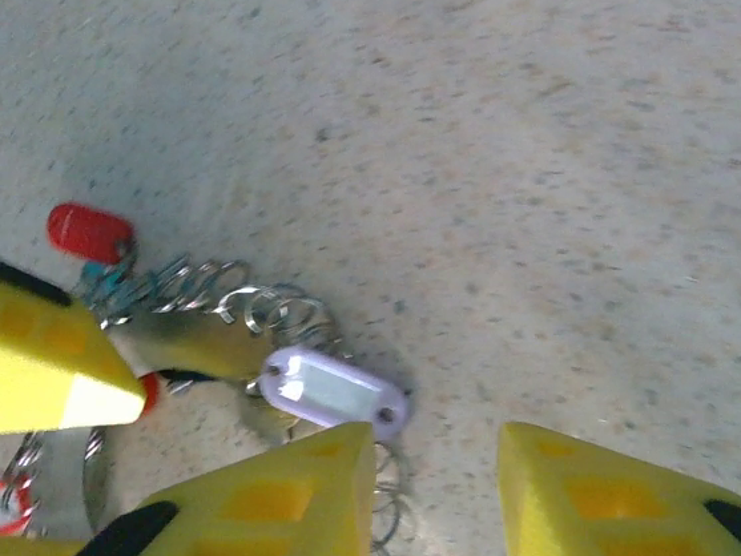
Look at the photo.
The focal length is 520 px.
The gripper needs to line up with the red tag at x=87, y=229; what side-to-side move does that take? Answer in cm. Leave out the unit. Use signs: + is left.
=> 14.8
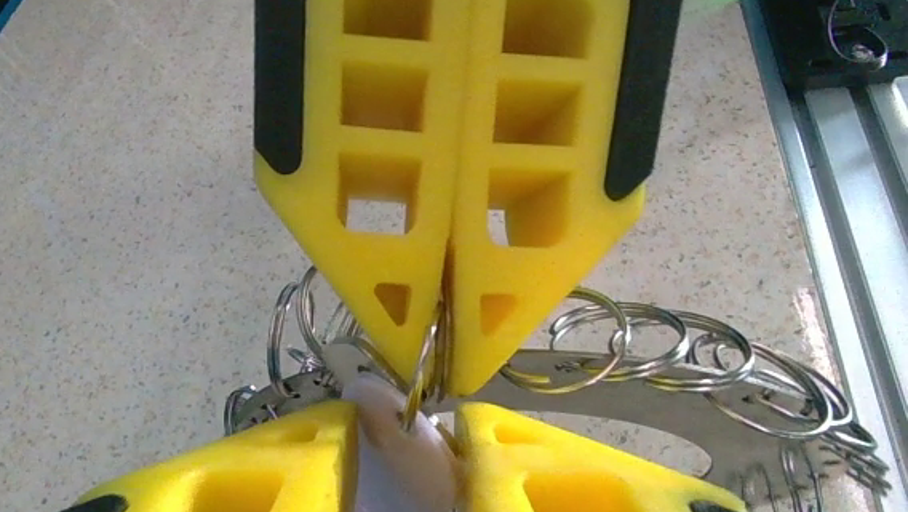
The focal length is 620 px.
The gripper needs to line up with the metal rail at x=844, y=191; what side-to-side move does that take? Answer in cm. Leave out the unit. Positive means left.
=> -22.2
